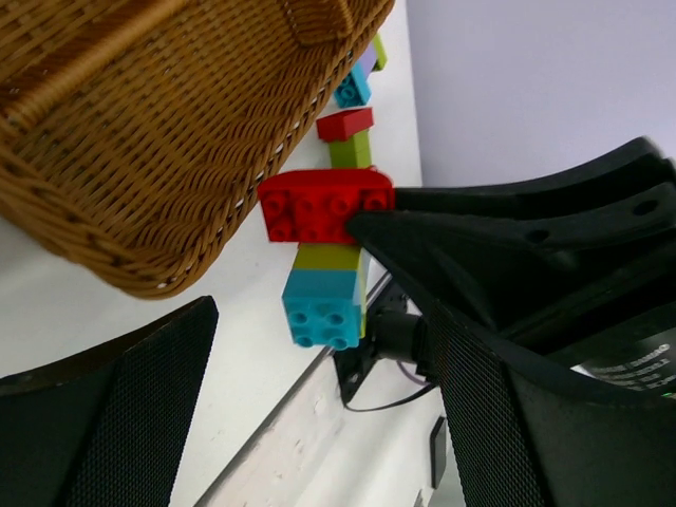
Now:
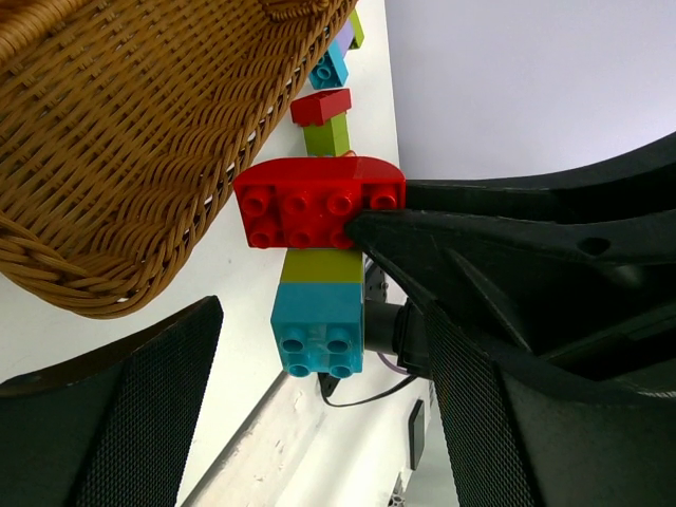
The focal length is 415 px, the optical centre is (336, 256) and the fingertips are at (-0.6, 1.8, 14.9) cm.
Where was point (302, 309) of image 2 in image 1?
[308, 290]
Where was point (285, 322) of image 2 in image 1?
[293, 299]
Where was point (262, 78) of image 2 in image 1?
[290, 97]
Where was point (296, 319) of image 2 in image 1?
[302, 297]
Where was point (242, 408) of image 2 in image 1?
[265, 404]
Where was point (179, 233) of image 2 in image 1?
[213, 231]
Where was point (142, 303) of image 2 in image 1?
[179, 289]
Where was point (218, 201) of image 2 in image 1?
[248, 204]
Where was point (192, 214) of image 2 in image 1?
[225, 215]
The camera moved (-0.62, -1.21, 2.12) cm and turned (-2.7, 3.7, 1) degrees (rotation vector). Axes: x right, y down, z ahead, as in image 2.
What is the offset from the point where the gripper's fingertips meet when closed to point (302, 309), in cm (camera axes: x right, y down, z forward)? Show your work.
Match in image 1: (308, 290)
Lens distortion: small
With the camera's turn undone = (308, 290) rotated by (2.7, -3.7, -1) degrees = (281, 271)
Disparity in y = 271 - 309 = -38 px
Pixels from centre = 271 - 256 = 15 px
Depth = (focal length * move down - pixels from centre * move ahead) / disparity = (415 * (-1.21) - 15 * 2.12) / (-38) = (-502.15 - 31.8) / (-38) = -533.95 / (-38) = 14.1 cm
Right of the camera = (x - centre x) * depth / focal length = (302 - 336) * 14.1 / 415 = -1.2 cm
Down from the camera = (y - centre y) * depth / focal length = (309 - 256) * 14.1 / 415 = 1.8 cm
Offset = (right, down, depth) - fingertips = (-1.2, 1.8, 14.1) - (-0.6, 1.8, 14.9) = (-0.6, 0.0, -0.8) cm
Would closing now pinch that exact spot? yes
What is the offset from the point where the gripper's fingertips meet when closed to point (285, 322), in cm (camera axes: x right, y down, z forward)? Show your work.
Match in image 1: (293, 299)
Lens distortion: small
With the camera's turn undone = (293, 299) rotated by (2.7, -3.7, -1) degrees = (266, 281)
Disparity in y = 281 - 322 = -41 px
Pixels from centre = 281 - 256 = 25 px
Depth = (focal length * move down - pixels from centre * move ahead) / disparity = (415 * (-1.21) - 25 * 2.12) / (-41) = (-502.15 - 53) / (-41) = -555.15 / (-41) = 13.5 cm
Right of the camera = (x - centre x) * depth / focal length = (285 - 336) * 13.5 / 415 = -1.7 cm
Down from the camera = (y - centre y) * depth / focal length = (322 - 256) * 13.5 / 415 = 2.1 cm
Offset = (right, down, depth) - fingertips = (-1.7, 2.1, 13.5) - (-0.6, 1.8, 14.9) = (-1.1, 0.3, -1.4) cm
Would closing now pinch that exact spot? yes
